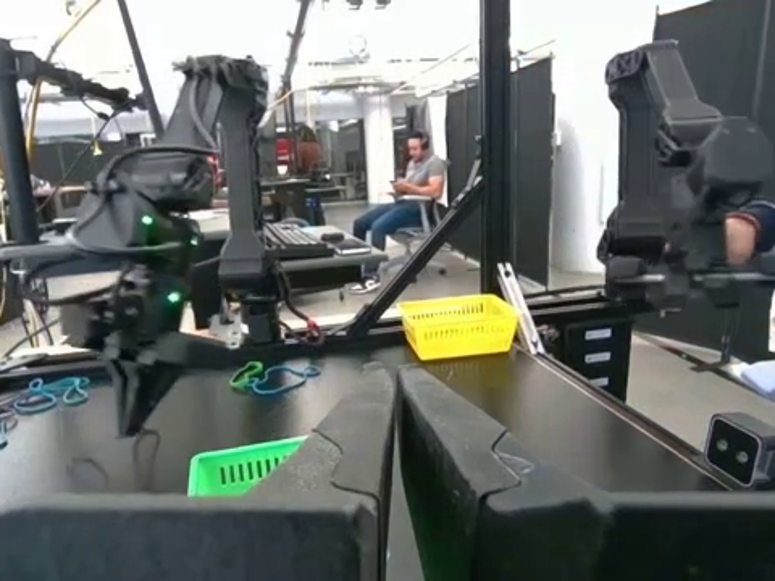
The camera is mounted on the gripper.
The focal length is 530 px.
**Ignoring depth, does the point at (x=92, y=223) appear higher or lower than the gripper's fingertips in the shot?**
higher

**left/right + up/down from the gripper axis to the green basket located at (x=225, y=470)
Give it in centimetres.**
left: 10.5cm and down: 21.0cm

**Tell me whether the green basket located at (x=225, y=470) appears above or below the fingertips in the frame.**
below

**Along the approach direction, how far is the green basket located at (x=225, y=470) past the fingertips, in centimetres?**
23.7cm

